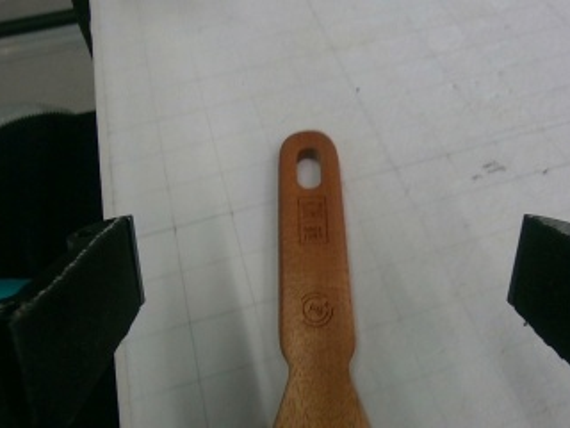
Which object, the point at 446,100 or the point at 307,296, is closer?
the point at 307,296

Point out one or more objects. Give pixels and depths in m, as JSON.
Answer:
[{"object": "handle", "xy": [312, 259], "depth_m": 0.138}]

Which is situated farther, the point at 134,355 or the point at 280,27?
the point at 280,27

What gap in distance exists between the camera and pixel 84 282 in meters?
0.071

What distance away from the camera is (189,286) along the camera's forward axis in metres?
0.142

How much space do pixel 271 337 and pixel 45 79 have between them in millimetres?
1297

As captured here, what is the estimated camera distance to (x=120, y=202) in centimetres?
16.1

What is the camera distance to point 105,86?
194 millimetres

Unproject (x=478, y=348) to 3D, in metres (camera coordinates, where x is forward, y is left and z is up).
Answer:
(0.127, -0.063, -0.044)

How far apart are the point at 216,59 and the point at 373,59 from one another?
8.0 centimetres

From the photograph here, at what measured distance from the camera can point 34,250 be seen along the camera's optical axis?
0.757 feet

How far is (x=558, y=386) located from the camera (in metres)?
0.121

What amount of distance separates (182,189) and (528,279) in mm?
126

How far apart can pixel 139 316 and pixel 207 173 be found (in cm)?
6.3

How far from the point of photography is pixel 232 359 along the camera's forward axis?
0.423 feet

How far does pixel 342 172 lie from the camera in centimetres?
16.3

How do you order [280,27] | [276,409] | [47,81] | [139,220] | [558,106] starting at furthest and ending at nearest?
[47,81], [280,27], [558,106], [139,220], [276,409]

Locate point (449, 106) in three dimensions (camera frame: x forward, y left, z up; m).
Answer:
(0.179, -0.076, 0.050)
